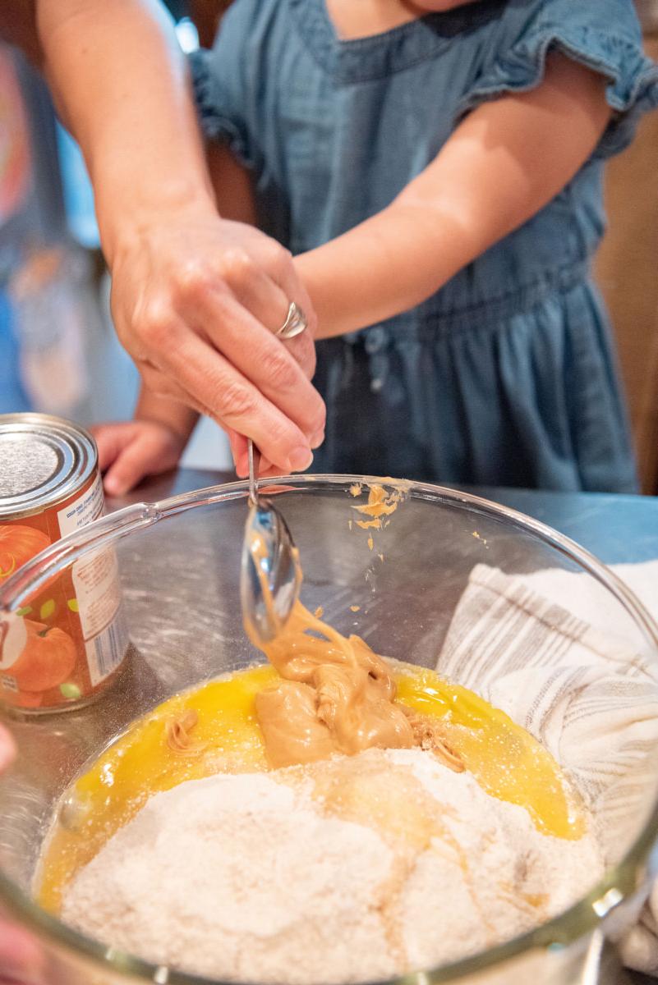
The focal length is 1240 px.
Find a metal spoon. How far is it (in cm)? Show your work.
Pixel: (266, 566)
Endpoints: (250, 440), (270, 639)
Size in pixels = √((270 − 250)² + (639 − 440)²) = 200 px
Real size ≈ 10.0 cm
Distance = focal length × real size ÷ size in pixels = 1240 × 10.0 ÷ 200 = 62.0 cm
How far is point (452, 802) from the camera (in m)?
0.596
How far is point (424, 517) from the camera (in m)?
0.748
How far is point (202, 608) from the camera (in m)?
0.760
